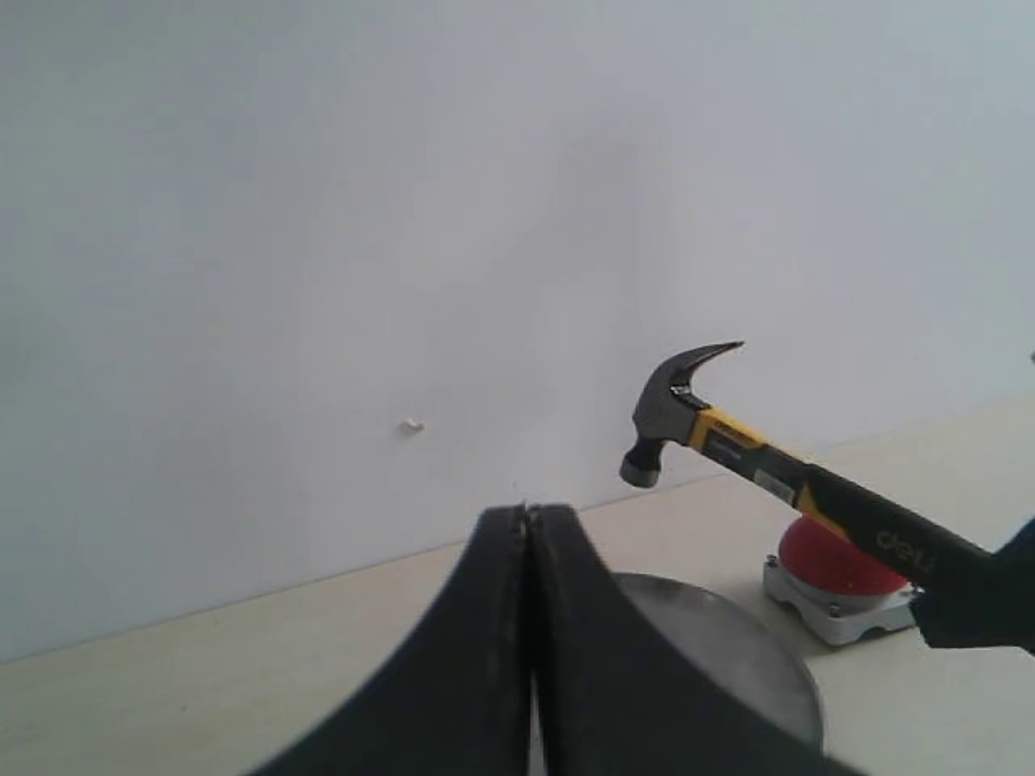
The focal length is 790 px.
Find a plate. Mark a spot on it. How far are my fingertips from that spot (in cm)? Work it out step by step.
Where the fingertips would meet: pixel (525, 564), depth ~ 12.0 cm
Plate: pixel (736, 655), depth ~ 55.0 cm
Ahead = object depth - fingertip depth = 55.0 - 12.0 = 43.0 cm
Right of the fingertips ~ 15.1 cm
Down from the fingertips ~ 17.6 cm
Total distance = sqrt(ahead**2 + right**2 + down**2) = sqrt(43.0**2 + 15.1**2 + 17.6**2) = 48.9 cm
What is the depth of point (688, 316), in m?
0.736
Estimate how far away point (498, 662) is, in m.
0.076
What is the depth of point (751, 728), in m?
0.064
